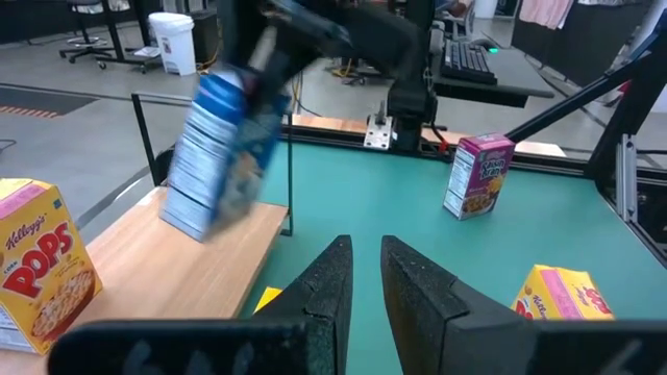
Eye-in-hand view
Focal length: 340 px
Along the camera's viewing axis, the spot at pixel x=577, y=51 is 3.82 meters out.
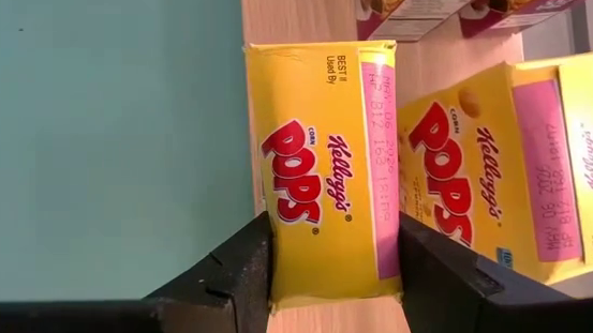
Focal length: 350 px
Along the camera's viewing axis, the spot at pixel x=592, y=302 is 0.04 meters out.
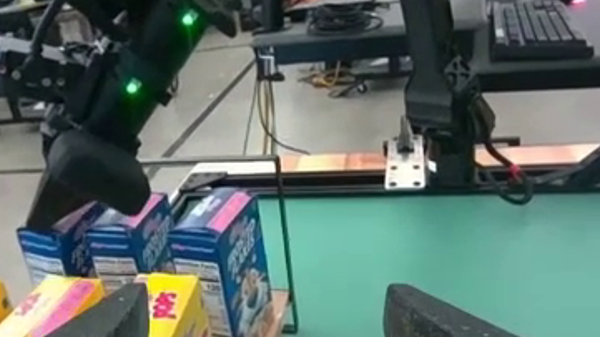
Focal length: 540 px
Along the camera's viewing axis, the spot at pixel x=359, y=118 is 3.71 meters out.
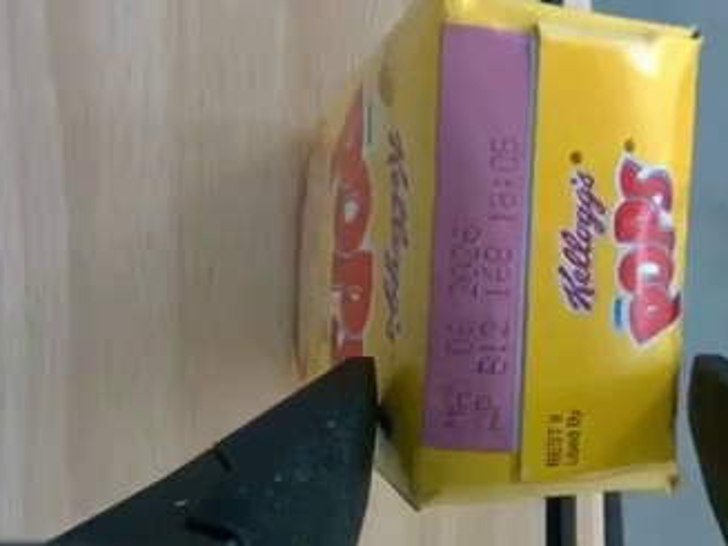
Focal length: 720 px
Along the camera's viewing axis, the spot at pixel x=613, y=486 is 0.10 meters out.
